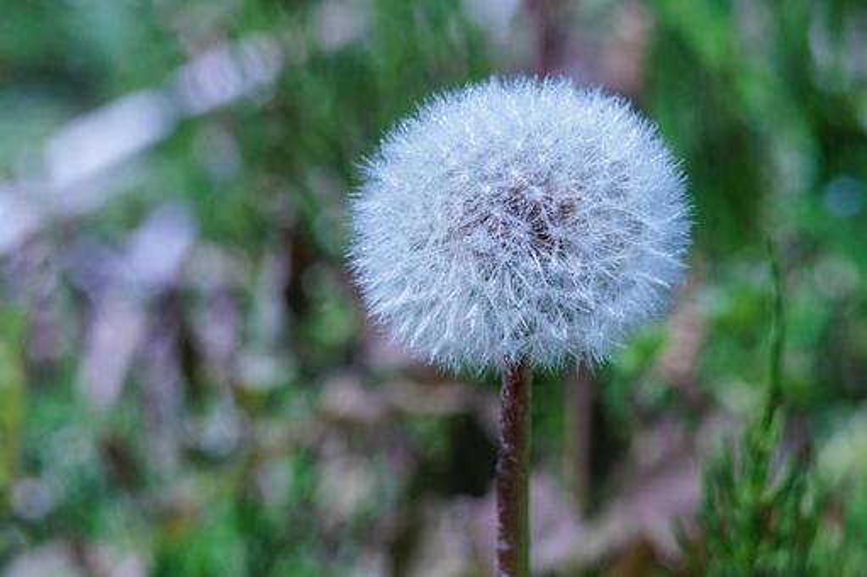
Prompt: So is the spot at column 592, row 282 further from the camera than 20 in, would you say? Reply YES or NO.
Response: NO

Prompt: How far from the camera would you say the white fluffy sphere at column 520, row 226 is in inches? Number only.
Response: 9.3

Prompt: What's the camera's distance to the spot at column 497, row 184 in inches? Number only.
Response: 9.4

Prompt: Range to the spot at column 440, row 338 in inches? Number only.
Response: 9.3

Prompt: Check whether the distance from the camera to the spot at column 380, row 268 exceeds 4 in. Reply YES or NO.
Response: YES

